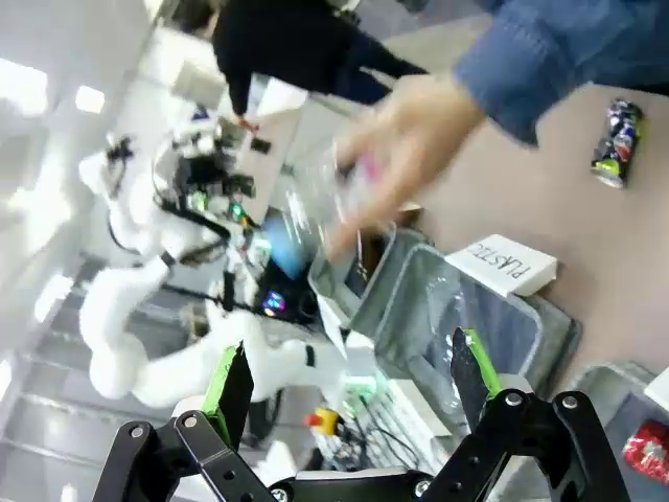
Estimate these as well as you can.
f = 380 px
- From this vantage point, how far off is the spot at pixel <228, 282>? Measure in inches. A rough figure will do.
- 78 inches
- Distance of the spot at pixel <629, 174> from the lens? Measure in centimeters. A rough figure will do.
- 38 centimeters
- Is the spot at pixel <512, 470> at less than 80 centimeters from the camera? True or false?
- true
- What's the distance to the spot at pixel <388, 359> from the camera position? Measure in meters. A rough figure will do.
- 0.65 meters
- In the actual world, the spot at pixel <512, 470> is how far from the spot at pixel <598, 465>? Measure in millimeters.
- 353 millimeters
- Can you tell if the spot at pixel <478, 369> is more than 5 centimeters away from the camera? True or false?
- true
